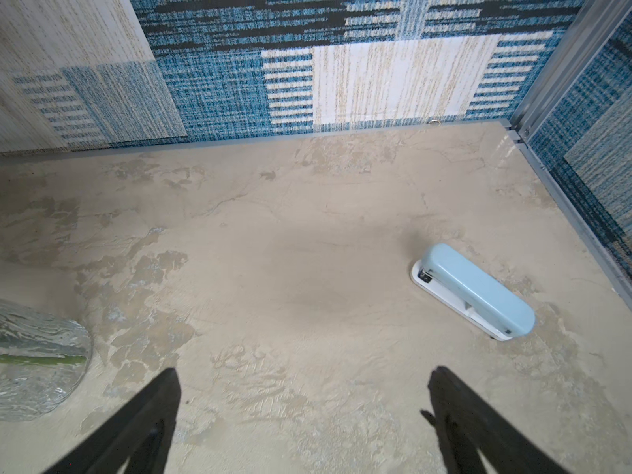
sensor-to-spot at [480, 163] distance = 39.2cm.
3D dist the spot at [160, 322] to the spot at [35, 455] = 13.0cm.
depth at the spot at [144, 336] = 26.9cm.
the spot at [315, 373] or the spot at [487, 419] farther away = The spot at [315, 373].
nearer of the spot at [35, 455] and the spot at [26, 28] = The spot at [35, 455].
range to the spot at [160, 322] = 27.5cm.
